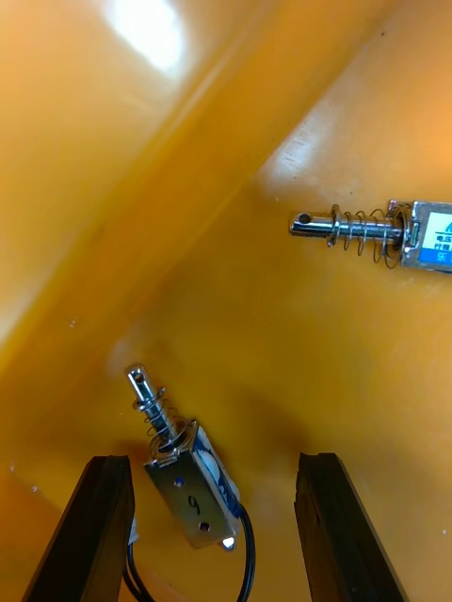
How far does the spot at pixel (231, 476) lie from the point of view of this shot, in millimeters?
111
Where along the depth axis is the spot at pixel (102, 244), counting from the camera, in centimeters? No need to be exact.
9
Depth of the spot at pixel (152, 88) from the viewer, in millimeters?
85
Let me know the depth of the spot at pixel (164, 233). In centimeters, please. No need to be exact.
9
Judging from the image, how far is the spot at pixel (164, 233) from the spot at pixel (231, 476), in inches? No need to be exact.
3
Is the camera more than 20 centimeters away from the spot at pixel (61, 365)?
No
